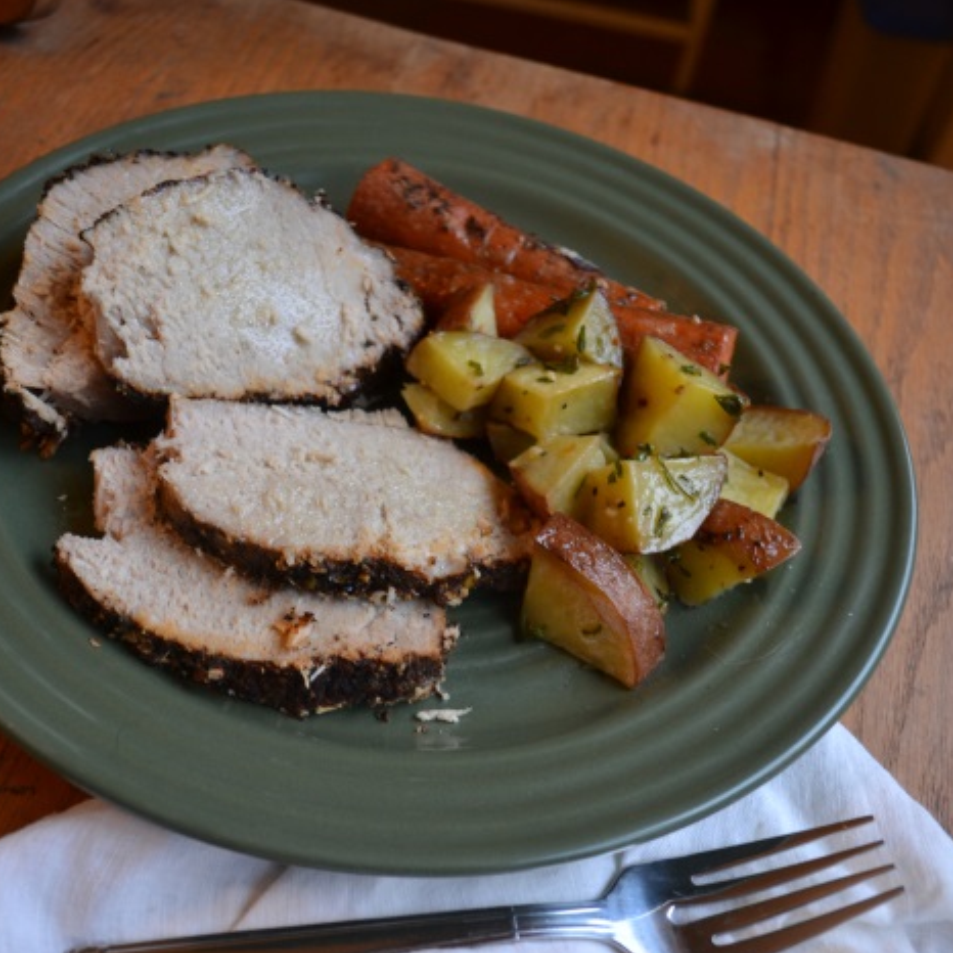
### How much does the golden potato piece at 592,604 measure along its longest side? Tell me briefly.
4.3 centimetres.

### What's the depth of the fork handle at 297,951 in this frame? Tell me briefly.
The fork handle at 297,951 sits about 41.1 centimetres away.

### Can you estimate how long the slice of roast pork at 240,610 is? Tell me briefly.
Roughly 9.4 centimetres at its longest.

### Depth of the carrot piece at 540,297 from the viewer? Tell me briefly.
53.6 centimetres from the camera.

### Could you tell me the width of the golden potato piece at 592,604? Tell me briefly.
I'd put it at 2.7 centimetres.

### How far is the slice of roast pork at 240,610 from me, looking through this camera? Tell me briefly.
Depth: 47.0 centimetres.

